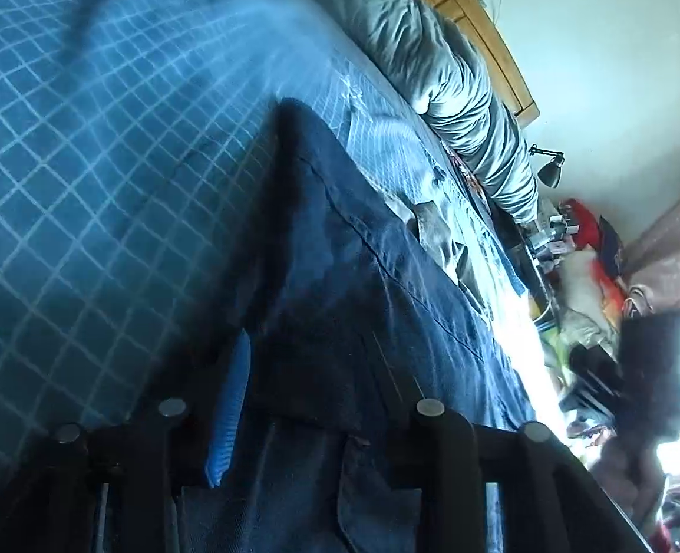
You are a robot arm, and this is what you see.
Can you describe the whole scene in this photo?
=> A tilted view of a bedroom shows a dark navy garment lying on a blue bed cover patterned with pale crossing lines. Rumpled grey bedding and a wooden headboard are near the top, with a black lamp and a cluttered pile of items to the right. Dark gripper parts with round metal fasteners stretch across the bottom.
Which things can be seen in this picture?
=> There is a dark navy garment, a patterned blue bed cover, grey bedding, a wooden headboard, a black lamp, a pile of assorted items and parts of a black gripper.
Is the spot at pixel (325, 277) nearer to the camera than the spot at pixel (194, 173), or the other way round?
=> The spot at pixel (194, 173)
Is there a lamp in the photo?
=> Yes, there is a black lamp near the right side.
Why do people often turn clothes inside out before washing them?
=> It helps protect the outer surface from fading and wear.
